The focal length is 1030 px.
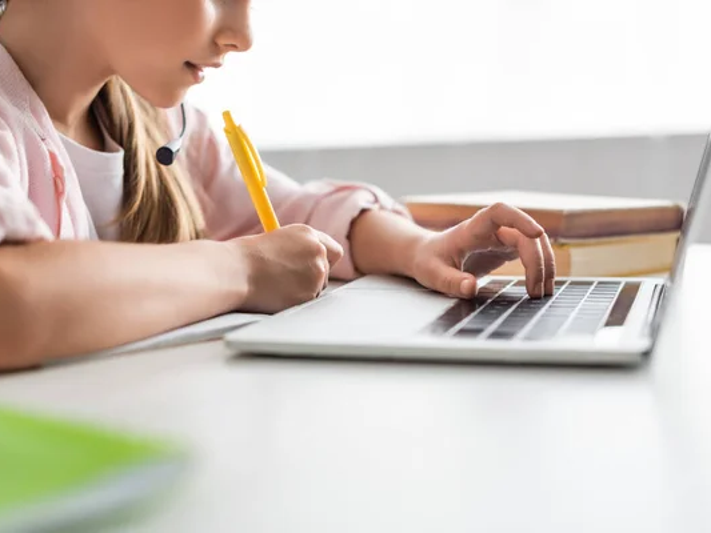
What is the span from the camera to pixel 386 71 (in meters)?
1.84

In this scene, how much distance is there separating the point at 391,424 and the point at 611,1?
54.0 inches

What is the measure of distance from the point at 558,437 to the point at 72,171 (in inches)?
22.6

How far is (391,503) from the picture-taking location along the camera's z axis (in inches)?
12.9

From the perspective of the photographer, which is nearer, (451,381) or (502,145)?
(451,381)

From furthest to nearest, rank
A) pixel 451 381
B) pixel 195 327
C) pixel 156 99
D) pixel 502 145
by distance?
1. pixel 502 145
2. pixel 156 99
3. pixel 195 327
4. pixel 451 381

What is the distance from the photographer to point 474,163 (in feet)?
5.80

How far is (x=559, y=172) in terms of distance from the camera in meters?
1.71

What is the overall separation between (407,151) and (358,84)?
0.53ft

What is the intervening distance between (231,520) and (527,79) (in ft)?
4.90

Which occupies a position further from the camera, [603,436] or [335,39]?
[335,39]

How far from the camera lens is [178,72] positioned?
0.86 meters

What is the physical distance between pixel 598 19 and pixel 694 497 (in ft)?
4.69

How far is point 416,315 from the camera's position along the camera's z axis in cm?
67

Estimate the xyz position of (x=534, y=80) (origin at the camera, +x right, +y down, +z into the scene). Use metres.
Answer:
(0.30, -0.31, 1.71)

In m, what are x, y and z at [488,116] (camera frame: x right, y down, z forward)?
(0.23, -0.26, 1.77)

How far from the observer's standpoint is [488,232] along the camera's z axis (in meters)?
0.85

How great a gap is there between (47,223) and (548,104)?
1.10 m

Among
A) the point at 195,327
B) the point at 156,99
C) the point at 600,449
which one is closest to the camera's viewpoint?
the point at 600,449

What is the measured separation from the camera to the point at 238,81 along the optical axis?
197cm

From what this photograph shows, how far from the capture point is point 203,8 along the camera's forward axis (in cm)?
82

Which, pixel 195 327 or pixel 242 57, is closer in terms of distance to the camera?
pixel 195 327

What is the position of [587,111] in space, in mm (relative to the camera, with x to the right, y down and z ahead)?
(379, -254, 1691)
